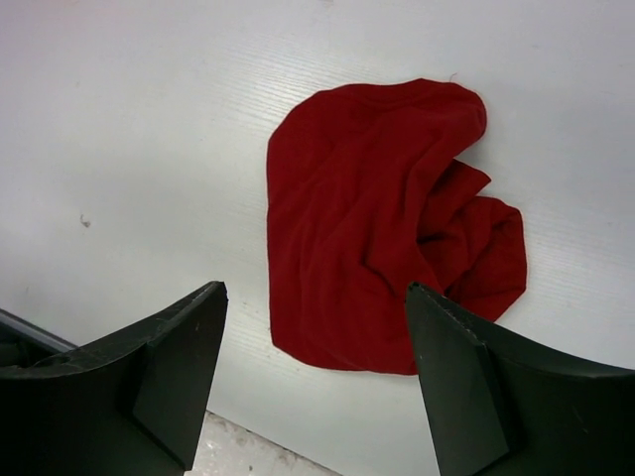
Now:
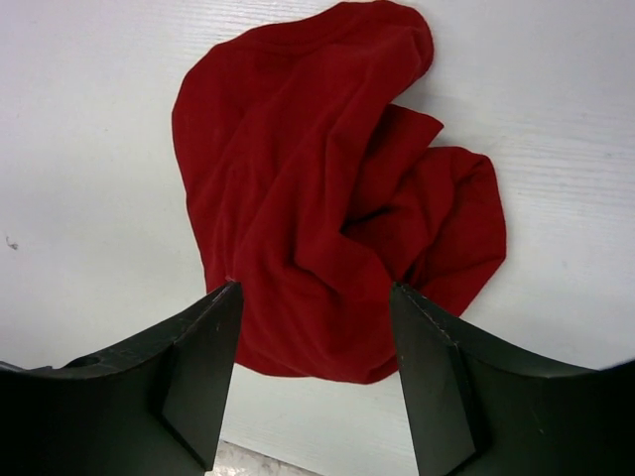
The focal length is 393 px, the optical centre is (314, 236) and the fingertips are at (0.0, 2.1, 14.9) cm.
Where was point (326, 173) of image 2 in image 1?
[406, 198]
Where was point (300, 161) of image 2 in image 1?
[383, 187]
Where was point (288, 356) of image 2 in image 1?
[340, 346]
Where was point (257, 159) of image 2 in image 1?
[344, 181]
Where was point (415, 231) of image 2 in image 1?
[460, 256]
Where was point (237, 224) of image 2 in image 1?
[317, 230]
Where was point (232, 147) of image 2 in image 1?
[322, 169]
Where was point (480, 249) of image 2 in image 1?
[506, 280]
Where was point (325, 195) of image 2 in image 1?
[403, 215]
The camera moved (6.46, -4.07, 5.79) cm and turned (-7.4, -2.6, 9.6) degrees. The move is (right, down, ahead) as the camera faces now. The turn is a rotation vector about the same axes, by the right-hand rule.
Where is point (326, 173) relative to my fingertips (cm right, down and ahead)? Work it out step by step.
Match in image 1: (406, 198)
Lens distortion: small
Corrected for the turn = (406, 198) rotated by (7.4, 2.6, -9.6) degrees = (415, 128)
Shift in x = 415 − 326 = 89 px
Pixels from centre = 415 − 314 = 101 px
Depth = (focal length × move right − pixels from centre × move ahead) ÷ shift = (393 × 6.46 − 101 × 5.79) ÷ 89 = (2538.78 − 584.79) ÷ 89 = 1953.99 ÷ 89 = 22.0 cm
Right of the camera = (x − centre x) × depth ÷ focal length = (326 − 314) × 22.0 ÷ 393 = 0.7 cm
Down from the camera = (y − centre y) × depth ÷ focal length = (173 − 236) × 22.0 ÷ 393 = -3.5 cm
From the fingertips = (right, down, depth) − fingertips = (0.7, -3.5, 22.0) − (0.0, 2.1, 14.9) = (0.7, -5.6, 7.1) cm
Between the fingers? no
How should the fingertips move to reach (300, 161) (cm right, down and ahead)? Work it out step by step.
Match in image 1: (383, 187)
Lens distortion: small
Corrected for the turn = (383, 187) rotated by (7.4, 2.6, -9.6) degrees = (390, 121)
Shift in x = 390 − 300 = 90 px
Pixels from centre = 390 − 314 = 76 px
Depth = (focal length × move right − pixels from centre × move ahead) ÷ shift = (393 × 6.46 − 76 × 5.79) ÷ 90 = (2538.78 − 440.04) ÷ 90 = 2098.74 ÷ 90 = 23.3 cm
Right of the camera = (x − centre x) × depth ÷ focal length = (300 − 314) × 23.3 ÷ 393 = -0.8 cm
Down from the camera = (y − centre y) × depth ÷ focal length = (161 − 236) × 23.3 ÷ 393 = -4.4 cm
From the fingertips = (right, down, depth) − fingertips = (-0.8, -4.4, 23.3) − (0.0, 2.1, 14.9) = (-0.8, -6.5, 8.4) cm
Between the fingers? no
